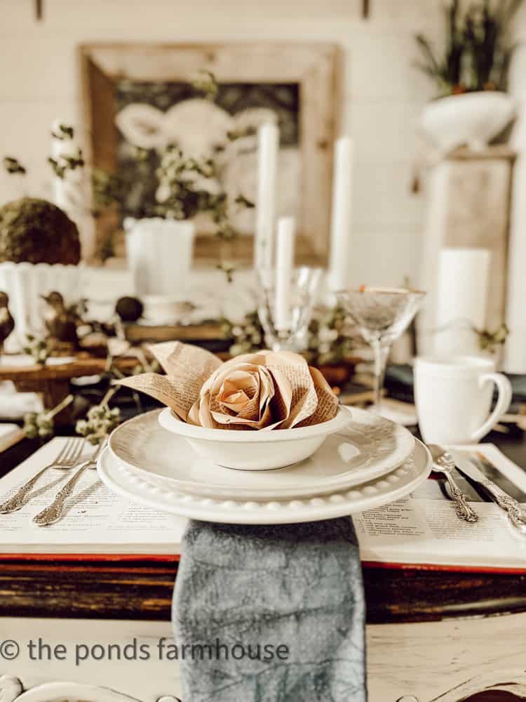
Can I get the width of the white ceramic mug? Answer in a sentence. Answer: My estimate is 10.6 centimeters.
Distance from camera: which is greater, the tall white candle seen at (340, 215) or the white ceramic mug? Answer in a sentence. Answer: The tall white candle is deeper.
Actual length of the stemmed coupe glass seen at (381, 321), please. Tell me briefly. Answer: Approximately 15.0 centimeters.
